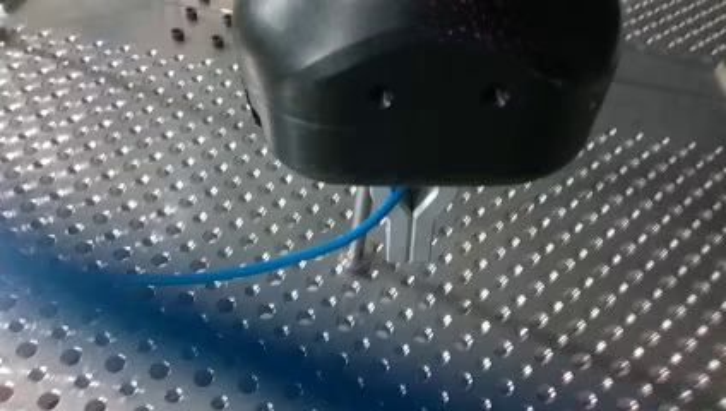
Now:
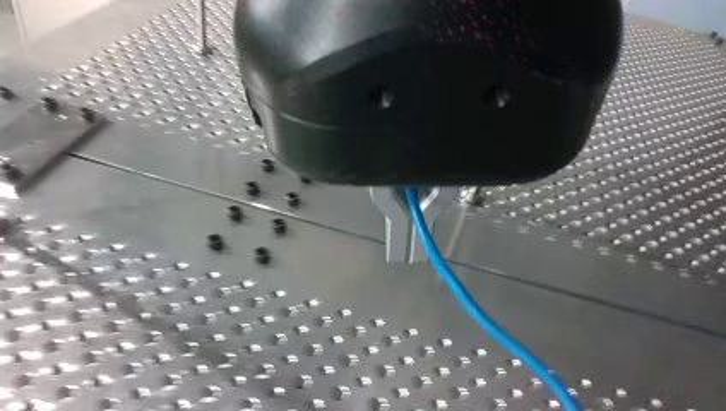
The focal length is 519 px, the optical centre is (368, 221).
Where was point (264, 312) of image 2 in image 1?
[227, 77]
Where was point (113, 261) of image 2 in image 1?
[99, 51]
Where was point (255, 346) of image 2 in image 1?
[223, 98]
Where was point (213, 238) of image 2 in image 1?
[177, 30]
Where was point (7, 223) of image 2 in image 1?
[7, 31]
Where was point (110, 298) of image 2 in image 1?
[103, 75]
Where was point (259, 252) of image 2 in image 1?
[217, 38]
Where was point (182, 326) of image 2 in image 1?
[163, 89]
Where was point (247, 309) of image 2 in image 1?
[213, 76]
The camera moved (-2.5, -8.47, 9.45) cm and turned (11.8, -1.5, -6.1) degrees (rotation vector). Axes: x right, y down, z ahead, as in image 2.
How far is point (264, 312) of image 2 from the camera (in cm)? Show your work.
In image 1: (227, 77)
Lens distortion: small
Without the rotation = (227, 77) rotated by (-11.8, 1.5, 6.1) degrees = (256, 175)
Disparity in y = 175 - 312 = -137 px
Pixels from centre = 175 - 221 = -46 px
Depth = (focal length * move down - pixels from centre * move ahead) / disparity = (519 * (-8.47) - (-46) * 9.45) / (-137) = (-4395.93 - (-434.7)) / (-137) = -3961.23 / (-137) = 28.9 cm
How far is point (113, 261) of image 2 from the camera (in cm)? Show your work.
In image 1: (99, 51)
Lens distortion: small
Without the rotation = (99, 51) rotated by (-11.8, 1.5, 6.1) degrees = (141, 140)
Disparity in y = 140 - 261 = -121 px
Pixels from centre = 140 - 221 = -81 px
Depth = (focal length * move down - pixels from centre * move ahead) / disparity = (519 * (-8.47) - (-81) * 9.45) / (-121) = (-4395.93 - (-765.45)) / (-121) = -3630.48 / (-121) = 30.0 cm
